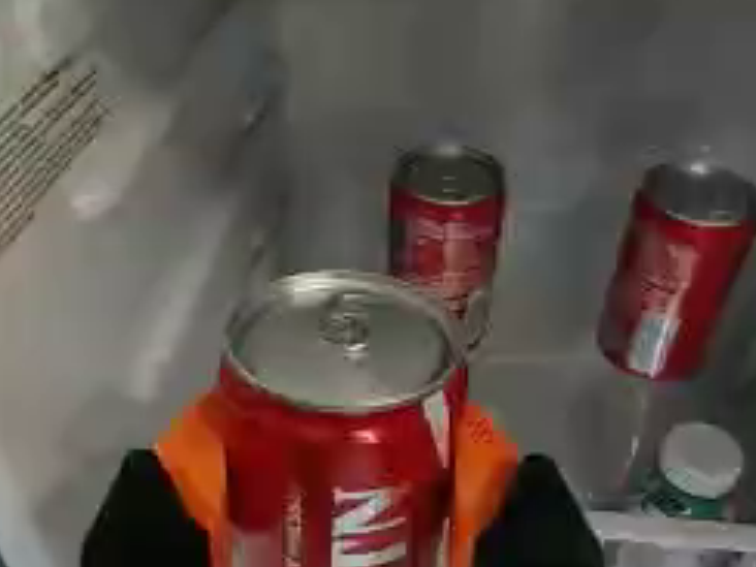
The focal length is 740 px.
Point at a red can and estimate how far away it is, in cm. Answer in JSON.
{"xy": [695, 215], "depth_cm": 34.1}
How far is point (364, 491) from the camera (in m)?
0.172
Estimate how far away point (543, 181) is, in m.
0.517
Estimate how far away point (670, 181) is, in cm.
36.0
